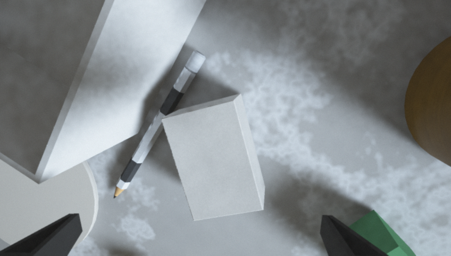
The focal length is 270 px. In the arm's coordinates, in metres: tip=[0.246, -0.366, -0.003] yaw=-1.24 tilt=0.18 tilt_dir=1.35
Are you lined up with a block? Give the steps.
Block: pixel (216, 158)
Spot straight below the gripper: (223, 171)
Offset right in the image ≈ -0.004 m
Offset up in the image ≈ 0.008 m
Image right, in the arm's axes = (cos(yaw), sin(yaw)) = (cos(-1.24), sin(-1.24)) = (0.325, -0.946)
Image up, in the arm's axes = (-sin(yaw), cos(yaw)) = (0.946, 0.325)
Move = offset right · image right + offset up · image up = -0.004 · (0.325, -0.946) + 0.008 · (0.946, 0.325) = (0.006, 0.006) m
Target = tip + move = (0.246, -0.366) + (0.006, 0.006) = (0.252, -0.360) m
Distance to move = √(0.006² + 0.006²) = 0.008 m
Lined up (within 0.02 m)? 0.008 < 0.02, so yes
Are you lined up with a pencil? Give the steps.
Pencil: pixel (157, 123)
Spot straight below the gripper: (223, 171)
Offset right in the image ≈ -0.043 m
Offset up in the image ≈ 0.019 m
Image right, in the arm's axes = (cos(yaw), sin(yaw)) = (cos(-1.24), sin(-1.24)) = (0.325, -0.946)
Image up, in the arm's axes = (-sin(yaw), cos(yaw)) = (0.946, 0.325)
Move = offset right · image right + offset up · image up = -0.043 · (0.325, -0.946) + 0.019 · (0.946, 0.325) = (0.004, 0.047) m
Target = tip + move = (0.246, -0.366) + (0.004, 0.047) = (0.250, -0.319) m
Distance to move = √(0.004² + 0.047²) = 0.047 m
Lined up (within 0.02 m)? 0.047 ≥ 0.02, so no
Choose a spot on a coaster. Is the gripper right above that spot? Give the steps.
Coaster: pixel (46, 201)
Spot straight below the gripper: (223, 171)
Offset right in the image ≈ -0.130 m
Offset up in the image ≈ -0.041 m
Image right, in the arm's axes = (cos(yaw), sin(yaw)) = (cos(-1.24), sin(-1.24)) = (0.325, -0.946)
Image up, in the arm's axes = (-sin(yaw), cos(yaw)) = (0.946, 0.325)
Move = offset right · image right + offset up · image up = -0.130 · (0.325, -0.946) + (-0.041) · (0.946, 0.325) = (-0.081, 0.110) m
Target = tip + move = (0.246, -0.366) + (-0.081, 0.110) = (0.165, -0.256) m
Distance to move = √((-0.081)² + 0.110²) = 0.137 m
Lined up (within 0.02 m)? 0.137 ≥ 0.02, so no
